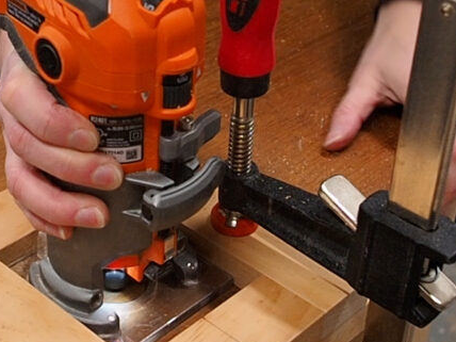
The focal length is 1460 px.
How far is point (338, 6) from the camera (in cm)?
97.0
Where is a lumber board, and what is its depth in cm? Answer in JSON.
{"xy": [309, 77], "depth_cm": 88.2}
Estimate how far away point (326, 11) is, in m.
0.963
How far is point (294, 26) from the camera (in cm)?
94.3
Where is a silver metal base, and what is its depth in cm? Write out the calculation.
Pixel: (139, 302)
Edges: (10, 264), (230, 291)
Size in pixels = √((230 − 10)² + (291 − 264)²) = 222 px
True size ≈ 10.6 cm
Depth = focal length × true size ÷ size in pixels = 1460 × 10.6 ÷ 222 = 69.7 cm
